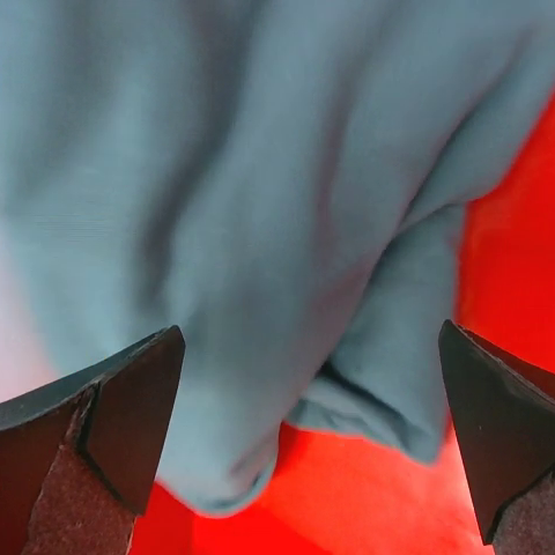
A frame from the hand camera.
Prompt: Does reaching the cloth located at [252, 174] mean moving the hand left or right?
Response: Left

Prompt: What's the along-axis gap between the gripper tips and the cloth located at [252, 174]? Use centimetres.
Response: Approx. 3.8 cm

